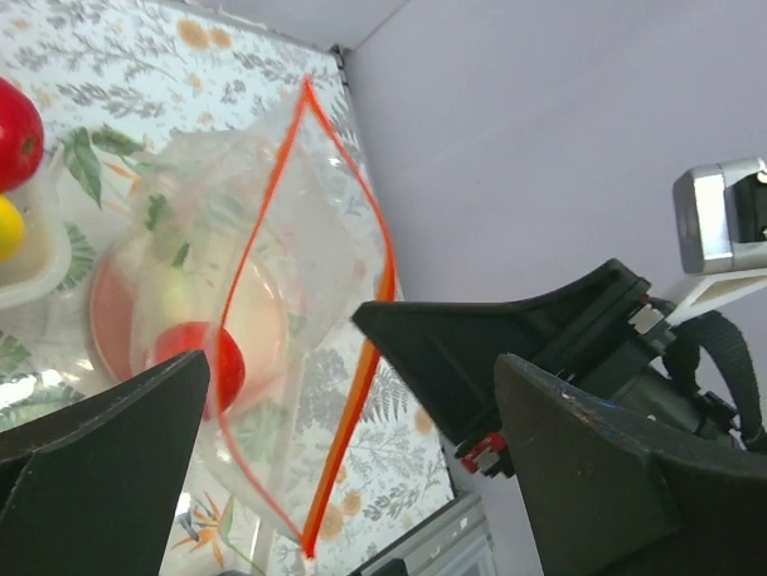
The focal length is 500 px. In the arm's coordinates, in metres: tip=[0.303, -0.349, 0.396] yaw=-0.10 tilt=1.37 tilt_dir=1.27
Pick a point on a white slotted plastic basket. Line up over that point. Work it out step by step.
White slotted plastic basket: at (34, 270)
Going straight down, the gripper lands at: (35, 456)
Offset right in the picture ~ -0.049 m
Offset up in the picture ~ 0.114 m
Picture right, in the arm's axes = (cos(yaw), sin(yaw)) = (cos(-0.10), sin(-0.10)) = (0.995, -0.100)
Picture up, in the arm's axes = (-sin(yaw), cos(yaw)) = (0.100, 0.995)
Move = offset right * picture right + offset up * picture up = -0.049 * (0.995, -0.100) + 0.114 * (0.100, 0.995) = (-0.037, 0.118) m
Target = tip + move = (0.303, -0.349) + (-0.037, 0.118) = (0.266, -0.231) m
Length of the move = sqrt((-0.037)**2 + 0.118**2) = 0.124 m
Lined up before the move (within 0.02 m)? 0.124 >= 0.02, so no
